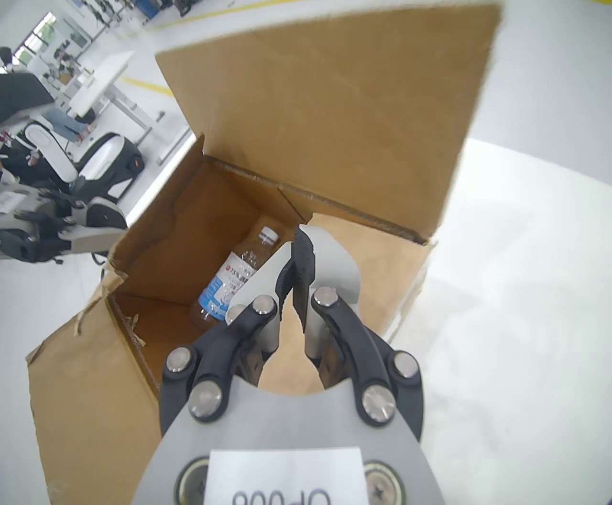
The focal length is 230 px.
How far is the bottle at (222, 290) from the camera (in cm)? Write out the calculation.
True span: about 18.4 cm
Opposite edges: (197, 325), (270, 228)
Span in the image = sqrt((270 - 197)^2 + (325 - 228)^2) = 121 px
Distance = focal length * true span / span in the image = 230 * 18.4 / 121 = 35.0 cm
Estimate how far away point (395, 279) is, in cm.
15.5
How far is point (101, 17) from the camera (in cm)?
429.0
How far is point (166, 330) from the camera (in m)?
0.30
